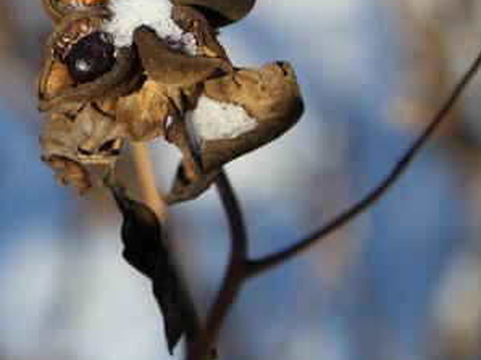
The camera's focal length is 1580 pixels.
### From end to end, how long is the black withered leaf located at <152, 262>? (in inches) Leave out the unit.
1.4

